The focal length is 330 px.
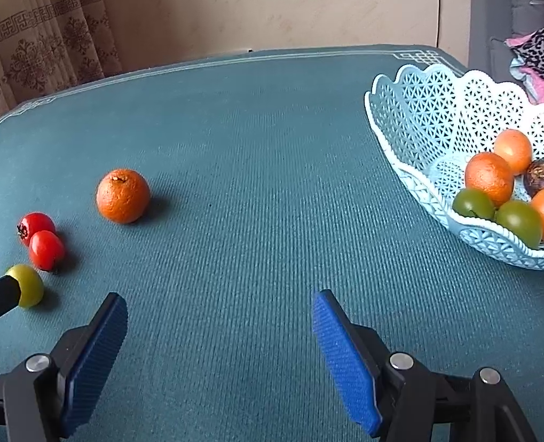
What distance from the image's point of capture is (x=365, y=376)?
0.075m

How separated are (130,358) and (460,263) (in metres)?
0.197

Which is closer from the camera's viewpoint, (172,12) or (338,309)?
(338,309)

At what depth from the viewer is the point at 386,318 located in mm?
161

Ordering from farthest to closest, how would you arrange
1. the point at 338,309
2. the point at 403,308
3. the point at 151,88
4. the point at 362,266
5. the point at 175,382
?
the point at 151,88
the point at 362,266
the point at 403,308
the point at 175,382
the point at 338,309

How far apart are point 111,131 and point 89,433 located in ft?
0.975

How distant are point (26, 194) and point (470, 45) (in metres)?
1.840

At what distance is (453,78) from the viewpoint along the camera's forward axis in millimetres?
246

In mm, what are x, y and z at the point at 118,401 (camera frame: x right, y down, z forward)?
(-73, 92, 134)

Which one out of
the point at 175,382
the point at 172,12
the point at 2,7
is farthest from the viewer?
the point at 172,12

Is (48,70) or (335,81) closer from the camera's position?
(335,81)

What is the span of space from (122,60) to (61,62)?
0.574 metres

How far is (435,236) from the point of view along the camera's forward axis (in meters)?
0.195

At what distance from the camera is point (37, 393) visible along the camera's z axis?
0.054 m

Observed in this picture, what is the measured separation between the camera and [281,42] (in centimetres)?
129.4

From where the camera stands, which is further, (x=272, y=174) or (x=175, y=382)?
(x=272, y=174)

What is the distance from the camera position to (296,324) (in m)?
0.163

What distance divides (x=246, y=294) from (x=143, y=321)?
0.195 feet

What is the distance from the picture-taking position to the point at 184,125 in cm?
31.1

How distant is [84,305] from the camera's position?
0.172 meters

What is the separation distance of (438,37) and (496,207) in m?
1.567

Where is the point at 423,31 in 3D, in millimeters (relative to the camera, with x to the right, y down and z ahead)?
(763, -878, 1261)

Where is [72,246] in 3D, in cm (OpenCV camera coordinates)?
(-14.2, 2.0, 20.4)
